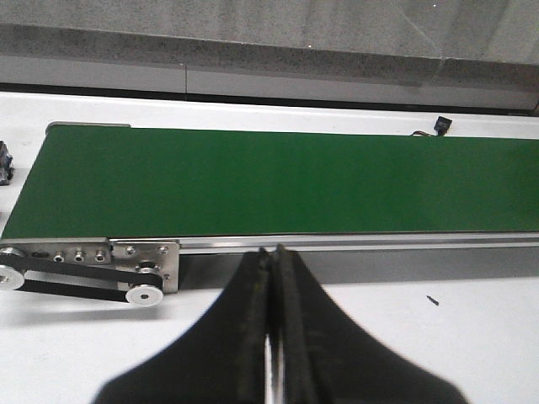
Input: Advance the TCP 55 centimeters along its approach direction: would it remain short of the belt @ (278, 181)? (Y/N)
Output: N
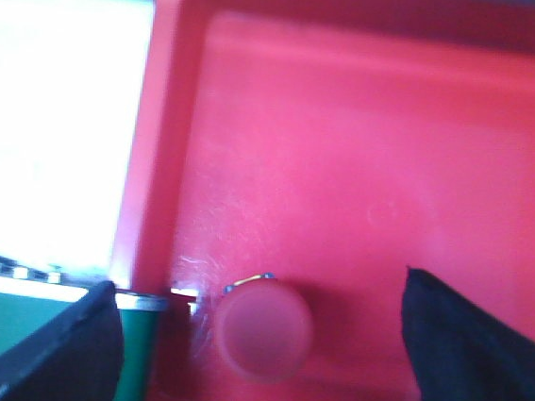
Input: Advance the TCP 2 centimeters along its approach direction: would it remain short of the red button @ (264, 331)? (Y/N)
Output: Y
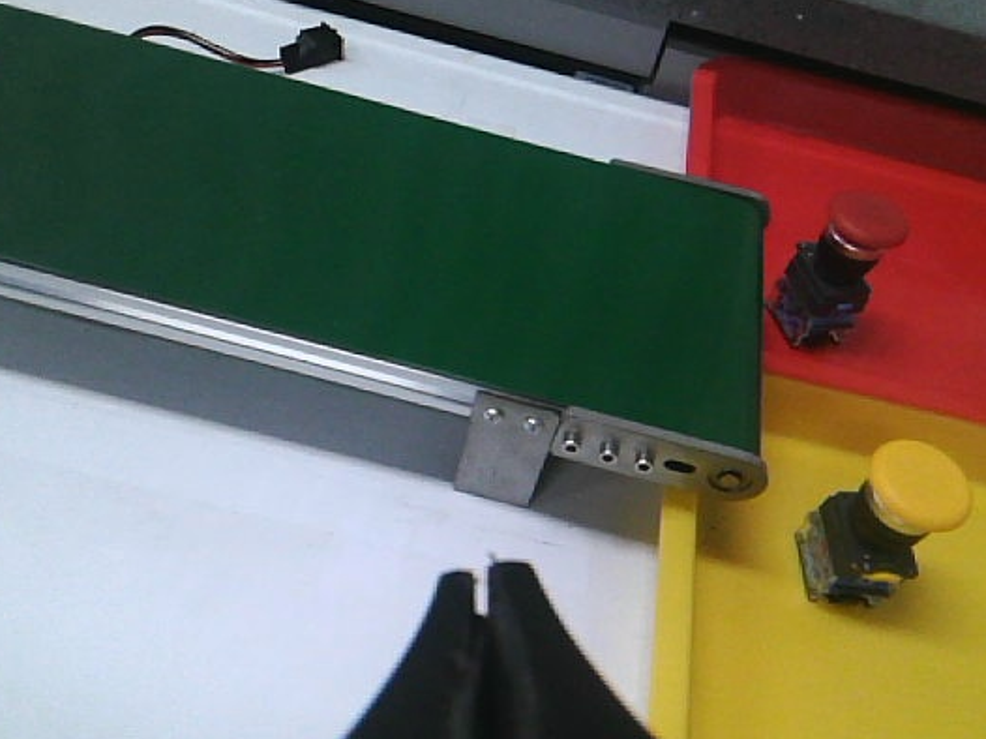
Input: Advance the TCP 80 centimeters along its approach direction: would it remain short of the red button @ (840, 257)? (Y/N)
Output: N
